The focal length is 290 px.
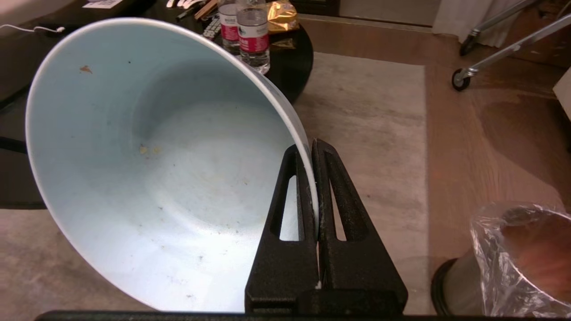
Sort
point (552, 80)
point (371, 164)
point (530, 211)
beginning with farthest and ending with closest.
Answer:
point (552, 80) > point (371, 164) > point (530, 211)

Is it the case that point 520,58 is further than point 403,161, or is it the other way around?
point 520,58

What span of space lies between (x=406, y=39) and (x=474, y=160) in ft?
3.129

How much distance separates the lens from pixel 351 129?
1192 mm

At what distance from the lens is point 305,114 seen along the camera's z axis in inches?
48.79

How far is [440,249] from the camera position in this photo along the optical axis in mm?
840

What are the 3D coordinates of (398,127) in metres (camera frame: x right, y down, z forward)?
(0.460, -0.151, 1.174)

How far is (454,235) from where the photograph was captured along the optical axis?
86.8cm

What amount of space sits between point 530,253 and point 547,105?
3.178 feet

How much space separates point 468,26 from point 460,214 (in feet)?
4.077

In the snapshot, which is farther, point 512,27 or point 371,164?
point 512,27

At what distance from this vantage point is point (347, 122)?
123.2 cm

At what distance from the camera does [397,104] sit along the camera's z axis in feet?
4.172

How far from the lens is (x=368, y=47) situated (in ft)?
5.318

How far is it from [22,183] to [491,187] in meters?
1.237

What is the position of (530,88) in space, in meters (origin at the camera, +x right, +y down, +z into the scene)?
(1.152, -0.359, 1.345)

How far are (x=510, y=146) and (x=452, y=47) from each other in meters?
0.787

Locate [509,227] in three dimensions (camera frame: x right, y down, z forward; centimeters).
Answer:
(47.3, 13.3, 60.6)

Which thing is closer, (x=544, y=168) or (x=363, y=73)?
(x=544, y=168)

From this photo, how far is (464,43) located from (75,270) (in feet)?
6.402

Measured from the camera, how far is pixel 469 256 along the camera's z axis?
658 millimetres

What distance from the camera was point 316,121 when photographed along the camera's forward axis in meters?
1.228

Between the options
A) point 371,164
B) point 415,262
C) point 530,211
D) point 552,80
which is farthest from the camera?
point 552,80
